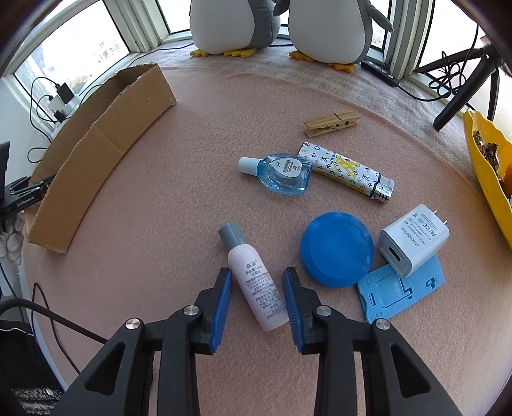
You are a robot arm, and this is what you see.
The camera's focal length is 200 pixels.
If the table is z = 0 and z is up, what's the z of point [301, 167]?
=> approximately 19mm
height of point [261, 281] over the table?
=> approximately 18mm
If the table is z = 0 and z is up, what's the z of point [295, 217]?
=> approximately 0mm
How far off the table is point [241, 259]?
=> approximately 20mm
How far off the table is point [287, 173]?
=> approximately 18mm
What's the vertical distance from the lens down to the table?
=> approximately 133mm
